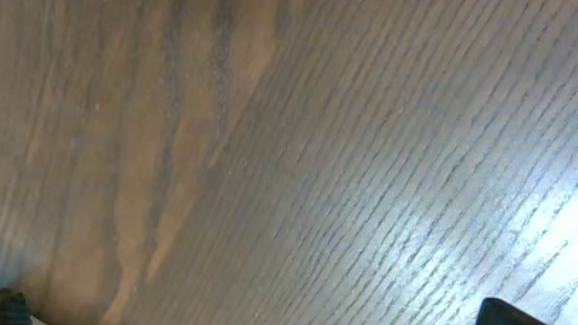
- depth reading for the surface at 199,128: 202 millimetres
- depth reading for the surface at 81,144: 213 millimetres
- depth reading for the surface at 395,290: 215 millimetres
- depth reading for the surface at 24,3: 193 millimetres
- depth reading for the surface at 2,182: 228 millimetres
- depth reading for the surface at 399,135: 191 millimetres
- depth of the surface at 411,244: 207 millimetres
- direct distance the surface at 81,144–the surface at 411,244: 159 millimetres
